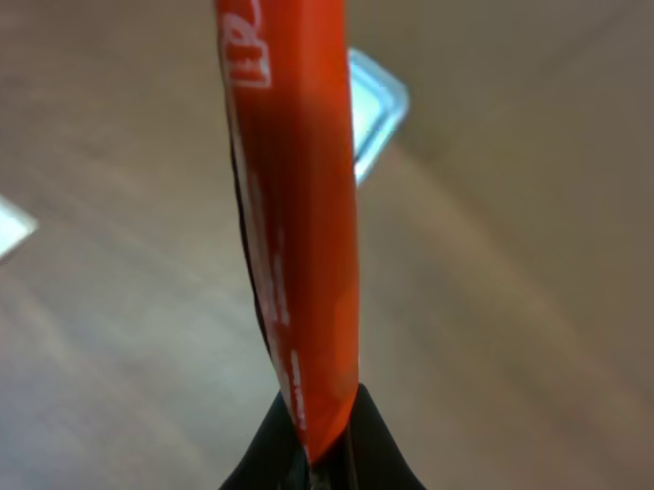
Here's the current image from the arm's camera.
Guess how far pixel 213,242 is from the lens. approximately 38.7 centimeters
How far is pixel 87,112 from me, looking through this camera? approximately 37.9 centimeters
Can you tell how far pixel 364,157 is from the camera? approximately 38.7 centimeters
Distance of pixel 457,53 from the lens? approximately 40.9 centimeters
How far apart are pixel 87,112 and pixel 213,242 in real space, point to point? approximately 15.5 centimeters
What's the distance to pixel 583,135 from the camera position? approximately 38.5 centimeters
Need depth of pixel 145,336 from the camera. approximately 34.7 centimeters
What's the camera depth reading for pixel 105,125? approximately 38.2 centimeters
